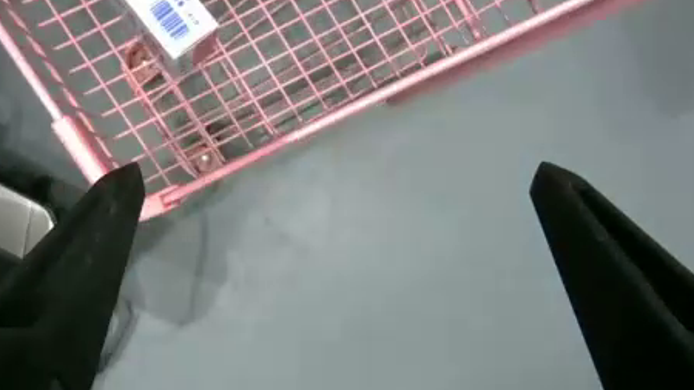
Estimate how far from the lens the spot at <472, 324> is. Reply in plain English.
The spot at <472, 324> has a depth from the camera of 114.7cm.
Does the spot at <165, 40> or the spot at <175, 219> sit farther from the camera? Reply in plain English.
Given the spot at <165, 40> and the spot at <175, 219>, the farther one from the lens is the spot at <175, 219>.
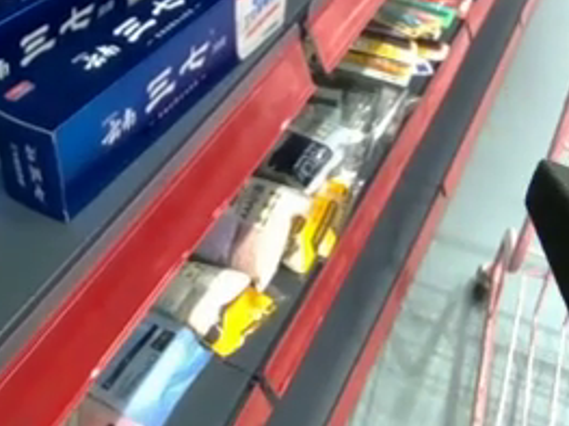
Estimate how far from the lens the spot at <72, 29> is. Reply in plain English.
The spot at <72, 29> has a depth from the camera of 40.8cm.
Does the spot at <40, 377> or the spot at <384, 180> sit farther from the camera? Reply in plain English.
Given the spot at <40, 377> and the spot at <384, 180>, the farther one from the lens is the spot at <384, 180>.
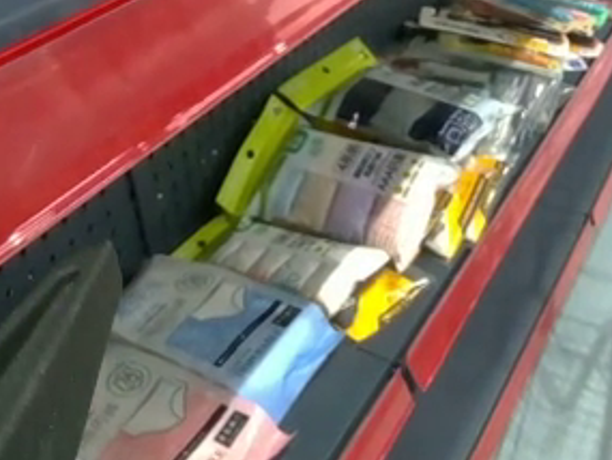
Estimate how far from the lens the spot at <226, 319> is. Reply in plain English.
The spot at <226, 319> has a depth from the camera of 61.8cm.
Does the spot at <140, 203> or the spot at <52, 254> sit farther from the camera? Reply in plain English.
Given the spot at <140, 203> and the spot at <52, 254>, the farther one from the lens is the spot at <140, 203>.
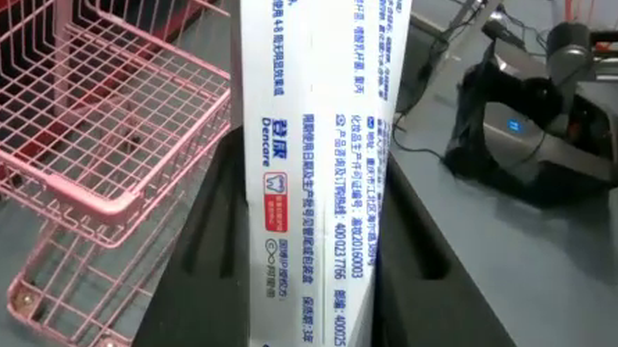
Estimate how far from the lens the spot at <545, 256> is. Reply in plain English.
The spot at <545, 256> has a depth from the camera of 156.2cm.
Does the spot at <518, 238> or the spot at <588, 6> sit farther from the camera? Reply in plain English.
Given the spot at <518, 238> and the spot at <588, 6>, the farther one from the lens is the spot at <588, 6>.
